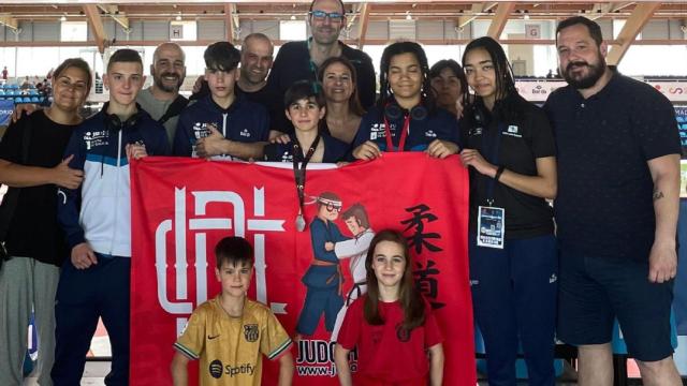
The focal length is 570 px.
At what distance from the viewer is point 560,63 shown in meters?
2.71

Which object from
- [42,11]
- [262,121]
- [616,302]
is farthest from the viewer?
[42,11]

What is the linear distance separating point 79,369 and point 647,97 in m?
3.00

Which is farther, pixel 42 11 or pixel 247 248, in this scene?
pixel 42 11

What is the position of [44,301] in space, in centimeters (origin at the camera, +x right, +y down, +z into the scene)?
(-158, 58, 299)

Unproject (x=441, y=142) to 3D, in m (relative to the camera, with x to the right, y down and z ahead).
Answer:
(0.48, -0.25, 2.78)

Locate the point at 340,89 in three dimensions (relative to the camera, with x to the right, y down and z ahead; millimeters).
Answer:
(-15, -586, 3205)

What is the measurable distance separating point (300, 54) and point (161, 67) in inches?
35.6

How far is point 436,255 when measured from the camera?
2902 mm

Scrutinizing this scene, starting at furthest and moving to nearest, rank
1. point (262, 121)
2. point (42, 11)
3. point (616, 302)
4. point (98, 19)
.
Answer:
point (42, 11), point (98, 19), point (262, 121), point (616, 302)

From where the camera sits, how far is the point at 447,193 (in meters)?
2.90

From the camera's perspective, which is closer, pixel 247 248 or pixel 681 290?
pixel 247 248

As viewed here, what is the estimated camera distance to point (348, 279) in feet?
9.66

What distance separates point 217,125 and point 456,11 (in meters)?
19.1

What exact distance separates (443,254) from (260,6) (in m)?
18.3

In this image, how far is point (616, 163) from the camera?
101 inches

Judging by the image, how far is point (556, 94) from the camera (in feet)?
9.29

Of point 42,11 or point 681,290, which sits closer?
point 681,290

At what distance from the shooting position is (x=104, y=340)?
5051mm

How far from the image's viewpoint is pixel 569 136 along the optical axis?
2672mm

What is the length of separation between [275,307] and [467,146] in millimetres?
1294

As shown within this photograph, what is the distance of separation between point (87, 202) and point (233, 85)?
0.99 m

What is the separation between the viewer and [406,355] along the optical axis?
8.50 feet
